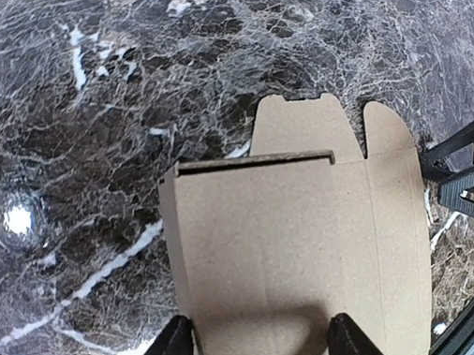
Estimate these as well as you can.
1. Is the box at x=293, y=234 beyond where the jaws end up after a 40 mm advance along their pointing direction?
no
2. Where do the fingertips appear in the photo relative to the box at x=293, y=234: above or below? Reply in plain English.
The fingertips appear below the box at x=293, y=234 in the photo.
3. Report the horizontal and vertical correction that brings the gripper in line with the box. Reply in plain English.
8 mm to the right and 29 mm up, then it's aligned.
